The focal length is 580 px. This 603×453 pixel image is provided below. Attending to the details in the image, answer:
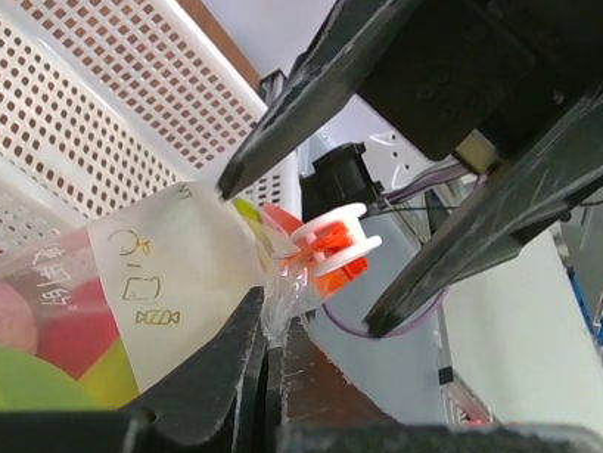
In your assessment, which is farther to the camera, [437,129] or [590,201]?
[590,201]

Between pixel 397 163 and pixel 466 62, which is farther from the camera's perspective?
pixel 397 163

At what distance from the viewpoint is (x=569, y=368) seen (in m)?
2.442

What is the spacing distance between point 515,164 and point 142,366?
110mm

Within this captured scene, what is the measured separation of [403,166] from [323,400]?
0.564m

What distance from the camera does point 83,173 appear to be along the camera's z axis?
459 millimetres

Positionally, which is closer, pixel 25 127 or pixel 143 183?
pixel 25 127

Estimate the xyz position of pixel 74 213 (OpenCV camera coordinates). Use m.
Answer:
(-0.118, -0.007, 0.300)

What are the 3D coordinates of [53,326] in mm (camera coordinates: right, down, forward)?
(-73, 29, 170)

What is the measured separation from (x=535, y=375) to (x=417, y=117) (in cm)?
259.4

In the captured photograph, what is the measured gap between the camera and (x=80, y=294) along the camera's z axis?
0.172 metres

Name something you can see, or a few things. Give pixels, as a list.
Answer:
- white slider (336,248)

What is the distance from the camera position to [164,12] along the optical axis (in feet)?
1.568

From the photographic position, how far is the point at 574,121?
138 millimetres

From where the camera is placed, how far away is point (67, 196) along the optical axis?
43.6cm

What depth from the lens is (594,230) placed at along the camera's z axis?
0.938 metres

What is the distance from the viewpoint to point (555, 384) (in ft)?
7.993
